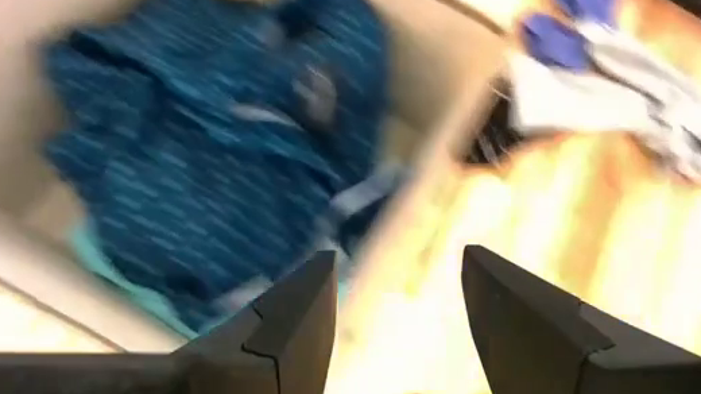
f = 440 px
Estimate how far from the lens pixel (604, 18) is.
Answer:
~0.521 m
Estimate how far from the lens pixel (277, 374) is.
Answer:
~0.058 m
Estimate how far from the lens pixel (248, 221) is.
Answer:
~0.285 m
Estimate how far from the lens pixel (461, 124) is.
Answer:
~0.289 m
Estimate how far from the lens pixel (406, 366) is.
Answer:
~0.425 m
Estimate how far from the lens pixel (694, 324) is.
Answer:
~0.468 m
